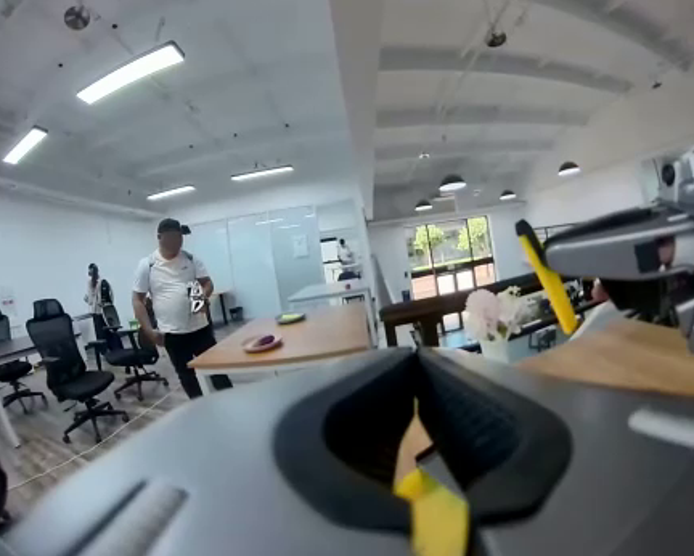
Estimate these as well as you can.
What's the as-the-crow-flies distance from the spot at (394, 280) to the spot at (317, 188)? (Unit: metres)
2.89
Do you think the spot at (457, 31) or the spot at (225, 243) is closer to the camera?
spot at (457, 31)
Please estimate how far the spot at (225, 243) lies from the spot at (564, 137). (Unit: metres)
8.89
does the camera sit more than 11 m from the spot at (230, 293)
no
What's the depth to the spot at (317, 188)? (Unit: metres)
5.16
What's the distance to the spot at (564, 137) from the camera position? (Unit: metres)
3.86
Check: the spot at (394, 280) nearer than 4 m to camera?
no
